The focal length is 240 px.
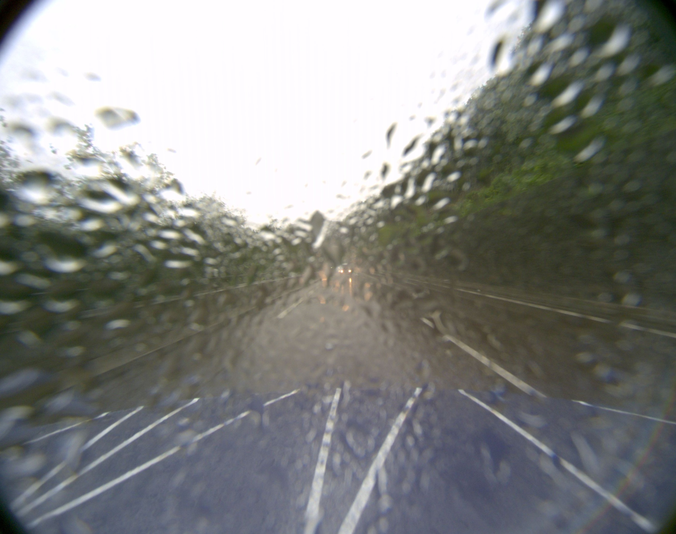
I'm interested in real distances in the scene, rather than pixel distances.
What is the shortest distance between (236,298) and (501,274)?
12.1 meters

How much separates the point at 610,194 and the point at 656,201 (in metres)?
1.39

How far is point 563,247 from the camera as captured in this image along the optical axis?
28.6ft

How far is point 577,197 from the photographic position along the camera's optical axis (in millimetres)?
8701

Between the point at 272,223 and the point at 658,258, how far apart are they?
2740 inches

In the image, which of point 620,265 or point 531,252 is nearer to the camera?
point 620,265

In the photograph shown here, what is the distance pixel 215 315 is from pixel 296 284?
1071 centimetres

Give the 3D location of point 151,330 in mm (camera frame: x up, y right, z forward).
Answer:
(-1253, -3868, 4876)

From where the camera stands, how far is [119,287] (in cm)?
886

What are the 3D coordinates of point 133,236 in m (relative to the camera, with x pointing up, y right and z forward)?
(1.44, -8.87, 10.23)

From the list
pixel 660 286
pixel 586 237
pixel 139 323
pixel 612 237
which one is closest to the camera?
pixel 139 323

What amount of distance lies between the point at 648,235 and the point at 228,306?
1225 cm

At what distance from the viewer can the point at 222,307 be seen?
7.54 meters

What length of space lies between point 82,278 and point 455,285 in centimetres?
1893

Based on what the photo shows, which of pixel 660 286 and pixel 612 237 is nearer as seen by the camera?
pixel 660 286

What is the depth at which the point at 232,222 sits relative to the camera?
54.7ft

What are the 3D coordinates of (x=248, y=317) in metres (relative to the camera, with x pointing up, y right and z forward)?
(-1.55, -2.98, 7.75)

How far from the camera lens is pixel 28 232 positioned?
940cm

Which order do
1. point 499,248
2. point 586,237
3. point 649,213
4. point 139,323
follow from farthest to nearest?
point 499,248, point 586,237, point 649,213, point 139,323

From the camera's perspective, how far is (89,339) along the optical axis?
3.76 meters

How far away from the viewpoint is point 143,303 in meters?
8.62

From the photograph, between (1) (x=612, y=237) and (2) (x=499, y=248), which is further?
(2) (x=499, y=248)

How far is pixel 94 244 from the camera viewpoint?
8089 mm
